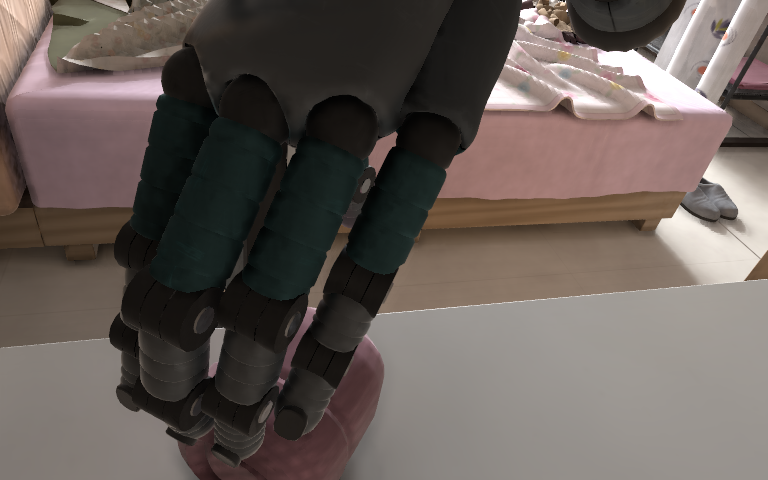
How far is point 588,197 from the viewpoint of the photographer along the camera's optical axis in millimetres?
1796

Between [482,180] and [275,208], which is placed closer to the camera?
[275,208]

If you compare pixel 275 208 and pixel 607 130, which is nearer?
pixel 275 208

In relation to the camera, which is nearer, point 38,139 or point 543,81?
point 38,139

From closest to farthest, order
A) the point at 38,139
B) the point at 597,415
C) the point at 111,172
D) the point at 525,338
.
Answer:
the point at 597,415 < the point at 525,338 < the point at 38,139 < the point at 111,172

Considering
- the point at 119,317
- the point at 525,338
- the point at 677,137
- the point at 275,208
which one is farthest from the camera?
the point at 677,137

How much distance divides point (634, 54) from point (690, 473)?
210.5cm

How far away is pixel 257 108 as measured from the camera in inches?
4.76

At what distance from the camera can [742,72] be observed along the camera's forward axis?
2464mm

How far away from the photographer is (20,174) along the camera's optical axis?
1.301 metres

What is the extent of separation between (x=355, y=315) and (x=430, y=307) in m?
1.436

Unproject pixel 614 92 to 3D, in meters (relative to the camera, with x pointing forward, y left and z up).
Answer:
(1.631, -0.682, 0.436)

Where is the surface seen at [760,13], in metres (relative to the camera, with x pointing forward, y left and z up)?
(2.316, -1.581, 0.951)

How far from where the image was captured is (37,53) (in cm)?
133.7

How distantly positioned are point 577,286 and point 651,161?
46.2 centimetres

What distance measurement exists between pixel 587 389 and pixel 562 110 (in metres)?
1.378

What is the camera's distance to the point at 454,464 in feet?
0.866

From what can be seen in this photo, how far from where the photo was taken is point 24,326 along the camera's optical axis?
129.5 centimetres

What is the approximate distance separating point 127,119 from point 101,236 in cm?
36.1

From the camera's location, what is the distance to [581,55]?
1.884 meters

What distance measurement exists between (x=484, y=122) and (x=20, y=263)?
127.9 centimetres

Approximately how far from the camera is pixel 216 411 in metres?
0.134

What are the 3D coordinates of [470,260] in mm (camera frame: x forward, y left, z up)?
(1734, -272, -64)
